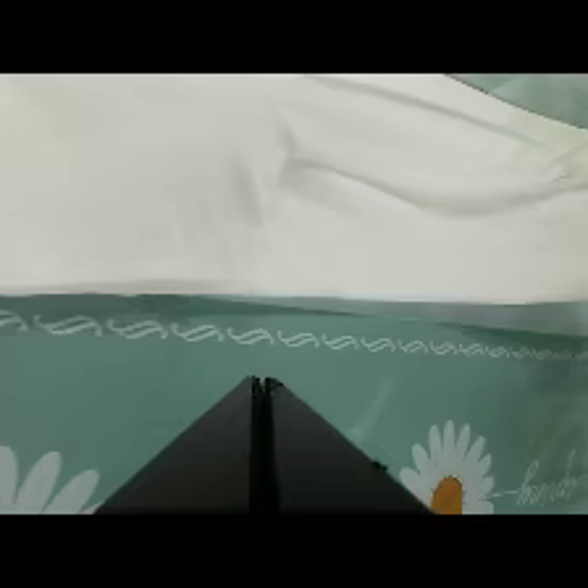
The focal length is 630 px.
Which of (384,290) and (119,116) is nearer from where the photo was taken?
(119,116)

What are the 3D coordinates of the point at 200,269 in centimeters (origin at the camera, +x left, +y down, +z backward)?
(3.8, -1.8, -33.1)

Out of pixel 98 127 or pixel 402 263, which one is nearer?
pixel 98 127

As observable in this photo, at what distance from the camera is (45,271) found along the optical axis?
0.28m

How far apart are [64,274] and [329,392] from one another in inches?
6.94

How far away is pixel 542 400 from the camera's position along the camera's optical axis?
0.54m

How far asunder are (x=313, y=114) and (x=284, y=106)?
0.02m

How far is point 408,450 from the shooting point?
42.9 cm

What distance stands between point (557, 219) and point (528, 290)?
0.08 m

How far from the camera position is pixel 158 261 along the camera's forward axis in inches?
12.45

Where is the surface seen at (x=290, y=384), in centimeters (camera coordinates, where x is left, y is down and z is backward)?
(-0.9, 4.7, -36.6)

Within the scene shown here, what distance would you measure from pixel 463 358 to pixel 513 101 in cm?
21.6

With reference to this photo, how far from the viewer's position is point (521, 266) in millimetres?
519

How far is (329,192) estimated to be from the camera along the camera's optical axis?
0.39 m

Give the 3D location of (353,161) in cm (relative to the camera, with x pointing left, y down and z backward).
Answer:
(-5.0, -9.1, -40.2)

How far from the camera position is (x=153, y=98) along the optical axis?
0.32 meters

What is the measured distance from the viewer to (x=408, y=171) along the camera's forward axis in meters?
0.43

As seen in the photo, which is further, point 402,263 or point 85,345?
point 402,263

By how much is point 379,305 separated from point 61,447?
22.0cm

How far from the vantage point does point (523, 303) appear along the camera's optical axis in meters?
0.52

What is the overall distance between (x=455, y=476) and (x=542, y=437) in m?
0.12
